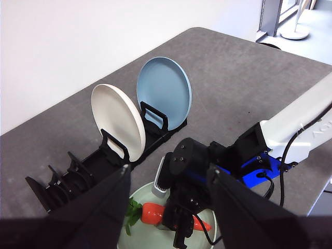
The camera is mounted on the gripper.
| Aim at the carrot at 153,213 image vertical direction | down |
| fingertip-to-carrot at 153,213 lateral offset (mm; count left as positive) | +33 |
